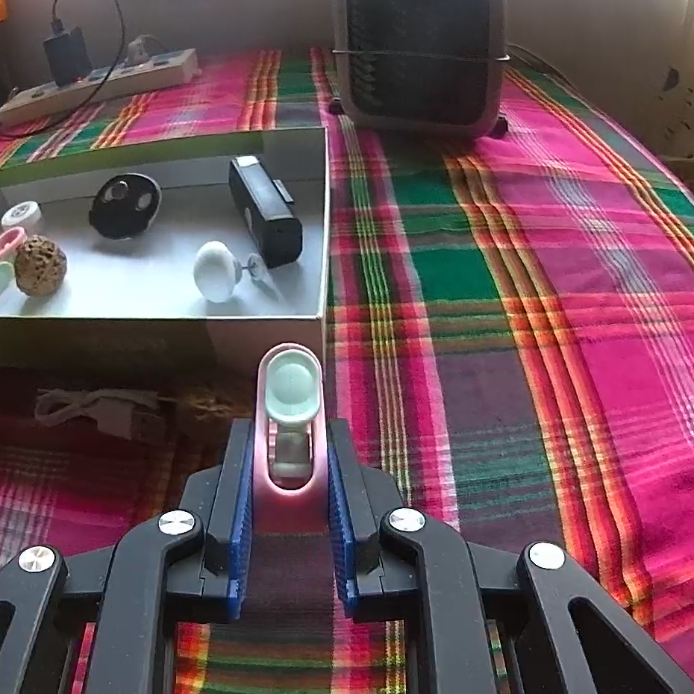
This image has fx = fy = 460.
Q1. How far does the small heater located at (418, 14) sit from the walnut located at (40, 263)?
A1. approximately 26.7 centimetres

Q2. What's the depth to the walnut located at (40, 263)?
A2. approximately 20.7 centimetres

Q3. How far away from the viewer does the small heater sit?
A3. approximately 23.7 centimetres

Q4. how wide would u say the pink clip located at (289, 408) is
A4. approximately 1.8 centimetres

